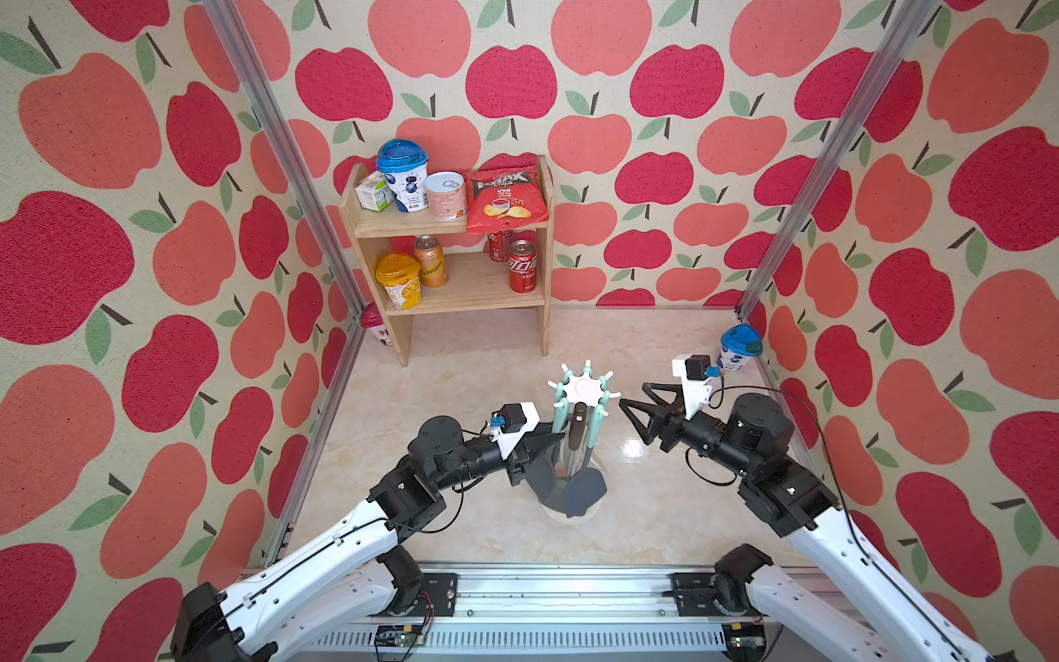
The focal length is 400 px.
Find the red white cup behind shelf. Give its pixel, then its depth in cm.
(371, 319), 107.0 cm
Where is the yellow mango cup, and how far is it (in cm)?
(402, 288), 87.9 cm
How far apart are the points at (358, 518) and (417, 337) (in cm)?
71.8
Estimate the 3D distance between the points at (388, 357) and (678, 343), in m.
0.820
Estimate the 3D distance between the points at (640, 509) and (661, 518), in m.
0.044
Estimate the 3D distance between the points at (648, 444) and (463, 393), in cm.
55.4
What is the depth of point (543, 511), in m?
0.844
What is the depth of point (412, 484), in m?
0.558
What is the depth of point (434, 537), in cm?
82.7
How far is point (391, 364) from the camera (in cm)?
109.3
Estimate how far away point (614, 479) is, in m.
0.901
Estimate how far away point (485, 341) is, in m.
1.160
